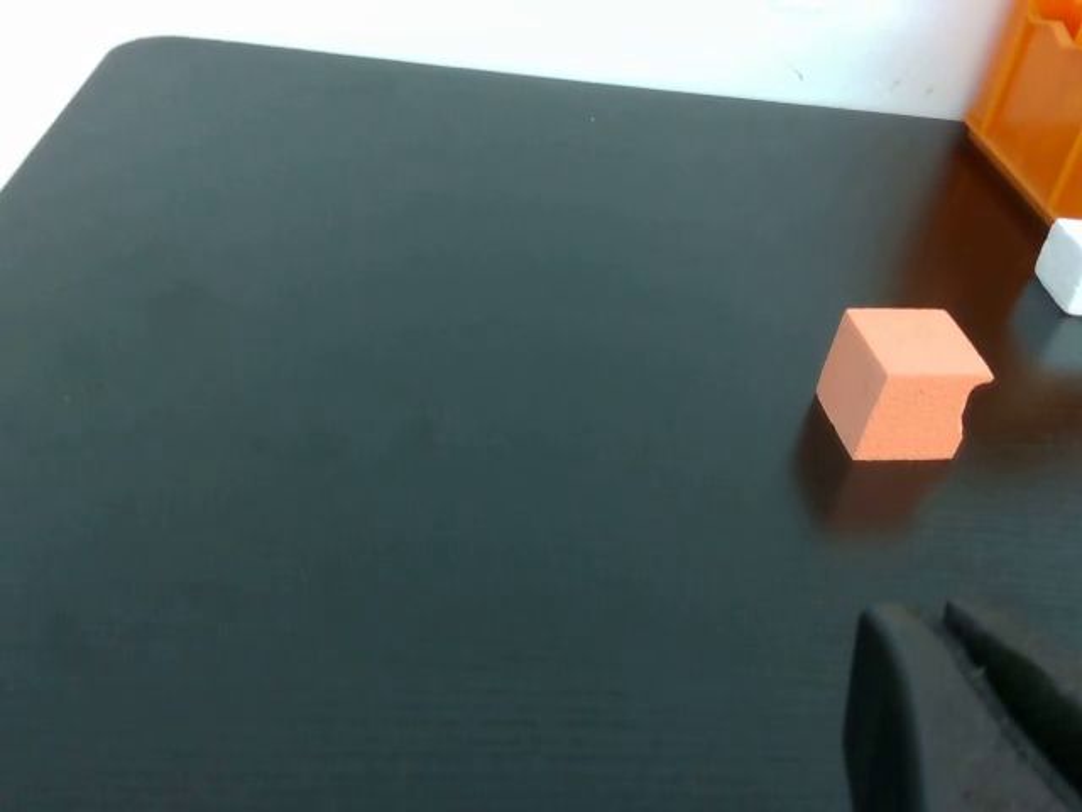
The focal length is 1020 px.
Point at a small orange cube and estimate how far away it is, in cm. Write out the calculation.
Pixel: (901, 381)
Edge pixels: (817, 384), (981, 384)
Apparent size = 981 - 817 = 164 px
Real size ≈ 5.5 cm
Depth = focal length × real size / apparent size = 1020 × 5.5 / 164 = 34.2 cm
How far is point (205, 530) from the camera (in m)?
0.296
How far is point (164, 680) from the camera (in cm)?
25.6
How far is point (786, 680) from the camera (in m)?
0.274
